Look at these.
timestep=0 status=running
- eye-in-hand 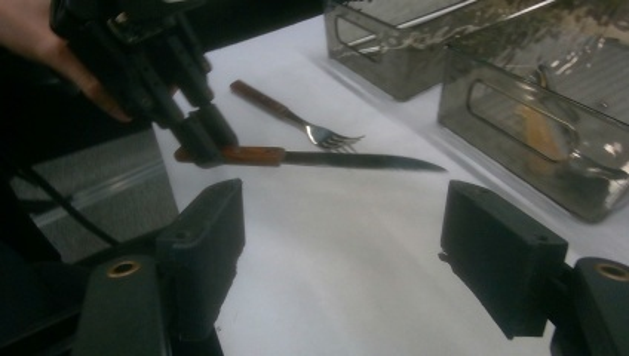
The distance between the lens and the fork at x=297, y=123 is 335 mm.
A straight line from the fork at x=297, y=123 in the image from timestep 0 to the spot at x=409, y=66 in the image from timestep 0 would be 124 mm long.
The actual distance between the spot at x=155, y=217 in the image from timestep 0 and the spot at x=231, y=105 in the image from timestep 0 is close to 921 mm.
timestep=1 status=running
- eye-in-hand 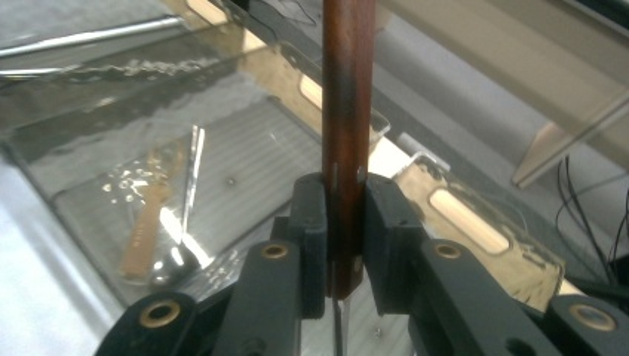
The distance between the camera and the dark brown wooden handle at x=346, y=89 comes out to 83 mm.
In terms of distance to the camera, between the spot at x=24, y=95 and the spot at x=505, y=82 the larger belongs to the spot at x=505, y=82.
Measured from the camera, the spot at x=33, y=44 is 345 mm away.
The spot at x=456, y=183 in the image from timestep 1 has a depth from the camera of 294 mm.
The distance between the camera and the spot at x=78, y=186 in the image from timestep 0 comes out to 1284 mm.
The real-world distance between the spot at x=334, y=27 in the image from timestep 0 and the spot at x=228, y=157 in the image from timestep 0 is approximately 228 mm.
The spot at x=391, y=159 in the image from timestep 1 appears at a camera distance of 406 mm.
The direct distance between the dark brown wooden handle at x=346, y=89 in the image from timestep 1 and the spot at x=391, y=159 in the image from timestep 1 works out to 335 mm.
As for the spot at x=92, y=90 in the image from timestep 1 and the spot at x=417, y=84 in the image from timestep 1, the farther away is the spot at x=417, y=84 in the image from timestep 1.
